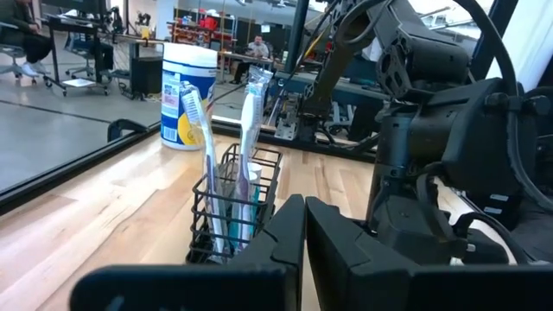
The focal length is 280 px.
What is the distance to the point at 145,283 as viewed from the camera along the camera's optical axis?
3.5 cm

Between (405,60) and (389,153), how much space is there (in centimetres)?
10.2

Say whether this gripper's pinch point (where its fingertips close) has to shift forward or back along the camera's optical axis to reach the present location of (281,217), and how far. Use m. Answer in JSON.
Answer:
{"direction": "back", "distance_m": 0.025}

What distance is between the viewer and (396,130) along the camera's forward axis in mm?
268

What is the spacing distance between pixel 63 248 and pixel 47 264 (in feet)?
0.086

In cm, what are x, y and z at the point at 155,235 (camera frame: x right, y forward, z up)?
(-17.0, 38.3, -10.5)

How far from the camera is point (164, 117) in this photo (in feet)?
2.176

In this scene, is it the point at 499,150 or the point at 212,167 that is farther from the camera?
the point at 212,167

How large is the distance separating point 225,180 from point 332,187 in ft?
1.161

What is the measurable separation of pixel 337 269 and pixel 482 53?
0.817 meters

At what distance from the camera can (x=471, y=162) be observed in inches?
8.08

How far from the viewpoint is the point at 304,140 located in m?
0.835

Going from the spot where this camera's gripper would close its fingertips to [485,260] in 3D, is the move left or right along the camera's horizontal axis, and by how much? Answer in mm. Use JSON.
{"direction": "right", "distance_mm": 157}

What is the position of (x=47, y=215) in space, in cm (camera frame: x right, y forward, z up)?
(-31.8, 37.9, -7.8)

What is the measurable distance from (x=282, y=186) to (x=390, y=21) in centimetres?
36.1

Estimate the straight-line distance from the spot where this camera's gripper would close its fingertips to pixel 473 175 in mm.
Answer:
165

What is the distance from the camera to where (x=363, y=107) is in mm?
1169

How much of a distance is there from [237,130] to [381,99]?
0.641 metres

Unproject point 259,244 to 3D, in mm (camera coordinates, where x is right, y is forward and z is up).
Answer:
(-5, 67, -21)

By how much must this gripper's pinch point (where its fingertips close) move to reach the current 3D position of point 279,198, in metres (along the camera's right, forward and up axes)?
(-0.009, 0.430, -0.057)

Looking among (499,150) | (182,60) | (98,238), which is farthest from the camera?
(182,60)

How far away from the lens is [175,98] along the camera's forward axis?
62.7cm

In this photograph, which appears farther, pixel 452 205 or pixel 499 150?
pixel 452 205

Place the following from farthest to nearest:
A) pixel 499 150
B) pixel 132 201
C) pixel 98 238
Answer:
pixel 132 201
pixel 98 238
pixel 499 150

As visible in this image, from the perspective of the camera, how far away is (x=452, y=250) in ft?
0.687

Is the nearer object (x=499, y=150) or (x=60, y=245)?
(x=499, y=150)

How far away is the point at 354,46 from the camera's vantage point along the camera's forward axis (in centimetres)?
44.5
